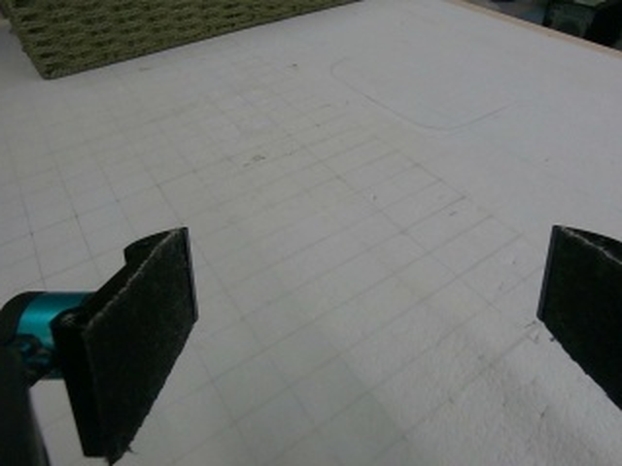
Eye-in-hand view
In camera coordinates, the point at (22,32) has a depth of 14 inches.
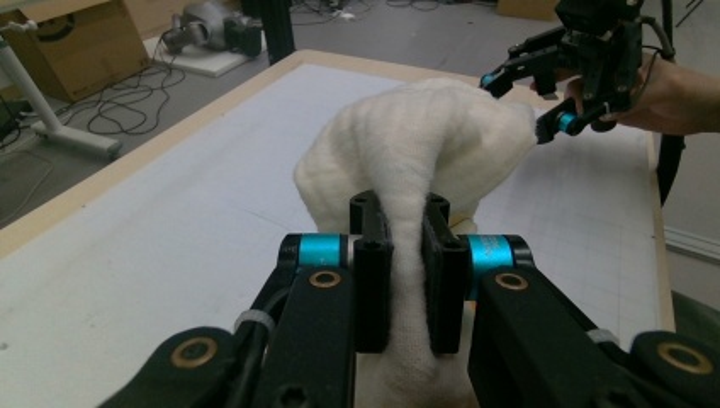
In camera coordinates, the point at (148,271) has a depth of 12 inches.
